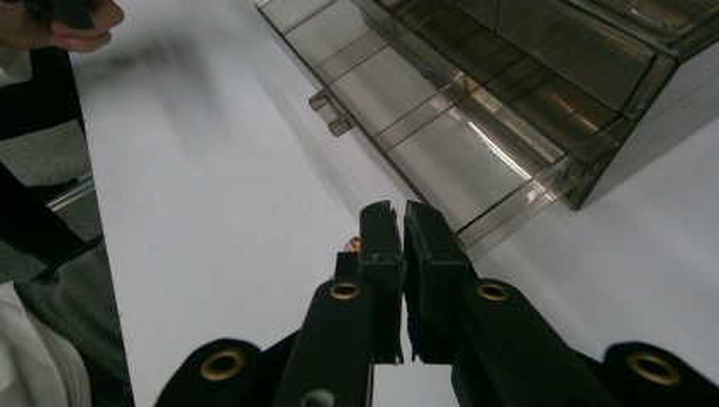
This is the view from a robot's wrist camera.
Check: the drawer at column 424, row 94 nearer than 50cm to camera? yes
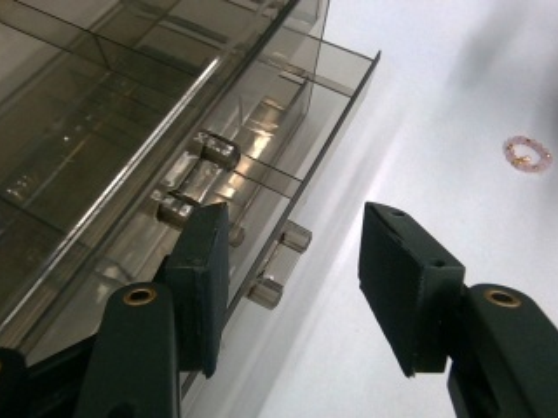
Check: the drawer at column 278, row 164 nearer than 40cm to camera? yes
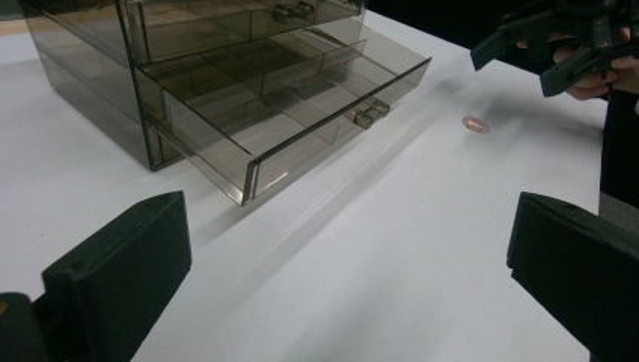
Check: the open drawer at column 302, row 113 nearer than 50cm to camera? yes
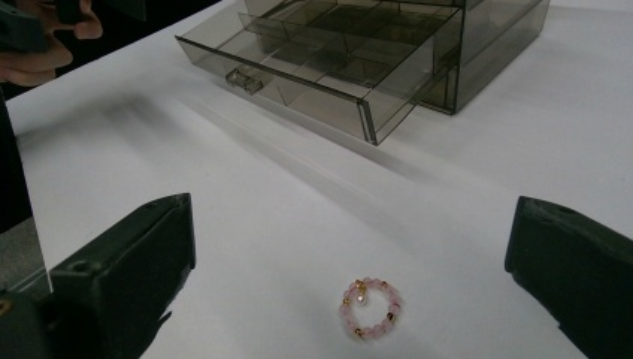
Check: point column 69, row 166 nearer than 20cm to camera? no
